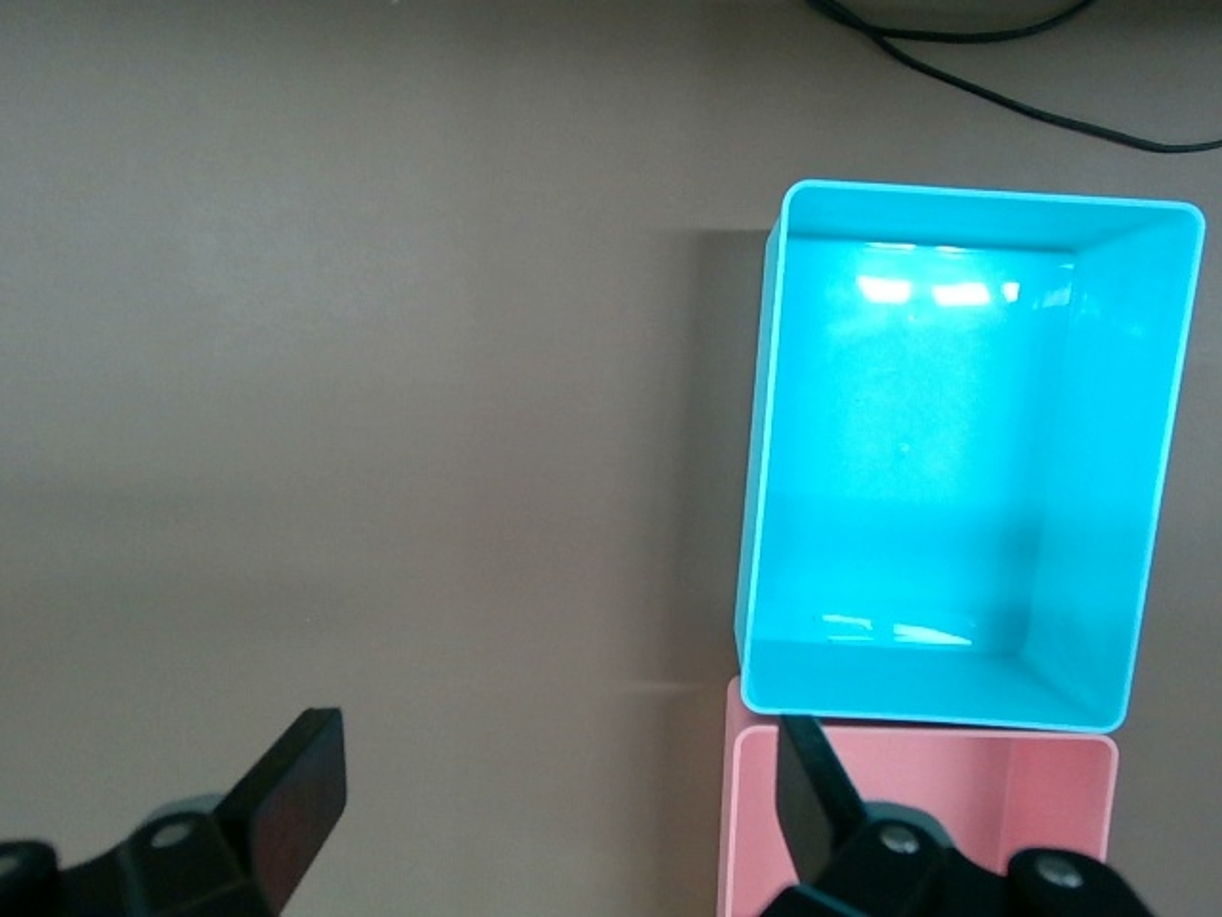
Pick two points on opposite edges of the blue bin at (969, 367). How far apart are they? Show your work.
Actual size ≈ 32.2 cm
Edges: (945, 721), (989, 192)
Size in the image = √((989 - 945)² + (721 - 192)²) = 531 px
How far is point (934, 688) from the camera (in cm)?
49.4
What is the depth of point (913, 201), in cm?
43.9
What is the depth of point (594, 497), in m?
0.546
